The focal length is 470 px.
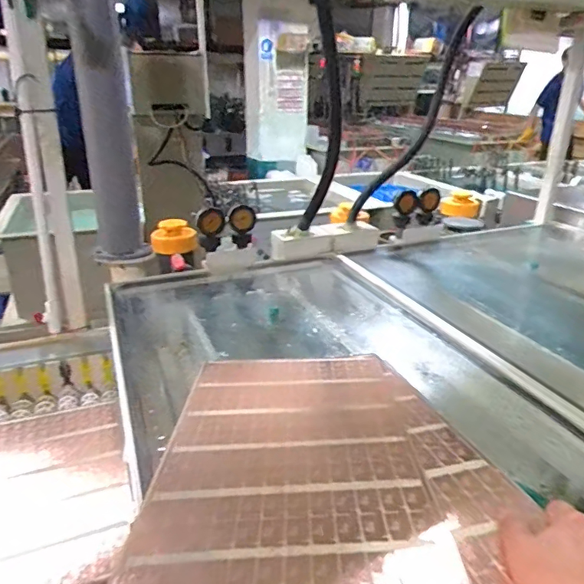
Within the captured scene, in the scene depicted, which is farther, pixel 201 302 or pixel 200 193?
pixel 200 193

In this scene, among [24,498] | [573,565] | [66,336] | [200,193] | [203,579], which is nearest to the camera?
[573,565]

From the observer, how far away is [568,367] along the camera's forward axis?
87.7 cm

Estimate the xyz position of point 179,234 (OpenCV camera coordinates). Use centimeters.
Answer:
(-34.9, -17.7, 147.2)

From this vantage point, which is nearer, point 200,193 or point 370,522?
point 370,522

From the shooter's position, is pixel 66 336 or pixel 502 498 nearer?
pixel 502 498

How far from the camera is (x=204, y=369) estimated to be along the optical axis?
2.605ft

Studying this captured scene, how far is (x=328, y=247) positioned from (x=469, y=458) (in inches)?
35.83

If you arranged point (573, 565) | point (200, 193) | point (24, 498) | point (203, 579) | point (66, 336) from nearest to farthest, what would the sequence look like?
point (573, 565)
point (203, 579)
point (24, 498)
point (66, 336)
point (200, 193)

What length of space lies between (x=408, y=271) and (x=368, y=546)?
0.968m

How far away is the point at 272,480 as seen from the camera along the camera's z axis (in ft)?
1.726

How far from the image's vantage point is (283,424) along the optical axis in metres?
0.648

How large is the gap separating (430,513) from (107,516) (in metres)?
0.553

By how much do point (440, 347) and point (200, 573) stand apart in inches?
24.81

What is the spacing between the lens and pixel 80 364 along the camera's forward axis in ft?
3.568

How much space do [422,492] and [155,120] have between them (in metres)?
1.891

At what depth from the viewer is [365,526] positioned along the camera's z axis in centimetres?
44.9

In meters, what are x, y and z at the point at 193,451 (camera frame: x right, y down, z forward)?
(-0.121, 0.196, 0.584)

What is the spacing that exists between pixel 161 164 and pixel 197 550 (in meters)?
2.065

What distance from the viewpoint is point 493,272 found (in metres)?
1.245

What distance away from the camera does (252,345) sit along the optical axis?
1031 mm

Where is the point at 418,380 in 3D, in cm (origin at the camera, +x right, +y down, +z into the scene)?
(22.3, 15.7, 83.9)

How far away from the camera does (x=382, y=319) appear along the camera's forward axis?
1.019 meters
